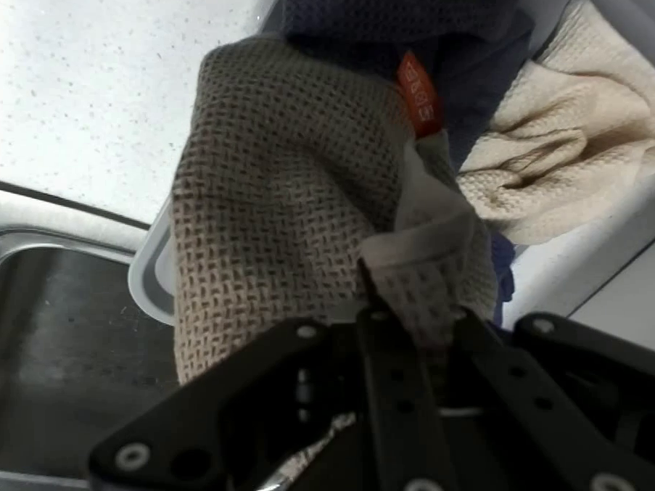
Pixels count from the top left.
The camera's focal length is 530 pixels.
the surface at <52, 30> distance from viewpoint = 0.309 metres
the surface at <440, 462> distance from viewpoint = 0.077 metres
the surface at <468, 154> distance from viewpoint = 0.377 metres
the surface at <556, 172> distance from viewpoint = 0.397 metres
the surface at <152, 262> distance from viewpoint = 0.423 metres
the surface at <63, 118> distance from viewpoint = 0.345 metres
